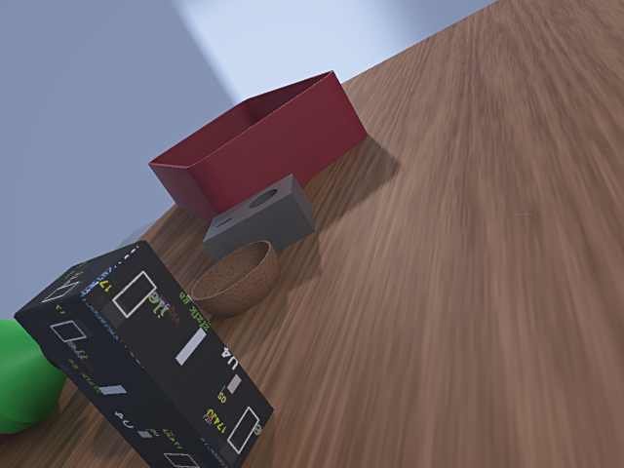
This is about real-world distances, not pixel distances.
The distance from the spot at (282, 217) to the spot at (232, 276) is 4.6 centimeters.
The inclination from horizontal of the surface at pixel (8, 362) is 65°.
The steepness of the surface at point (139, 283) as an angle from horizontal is 90°.
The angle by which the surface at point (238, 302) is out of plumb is 15°.
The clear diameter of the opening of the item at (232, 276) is 4.9 centimeters.
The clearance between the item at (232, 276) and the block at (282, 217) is 1.1 centimeters.
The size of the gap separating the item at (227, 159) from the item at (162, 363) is 21.5 centimeters.
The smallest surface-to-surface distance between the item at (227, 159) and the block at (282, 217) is 4.6 centimeters.
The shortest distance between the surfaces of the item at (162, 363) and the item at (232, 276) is 6.5 centimeters.
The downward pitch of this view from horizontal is 19°.
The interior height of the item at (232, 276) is 1.3 centimeters.
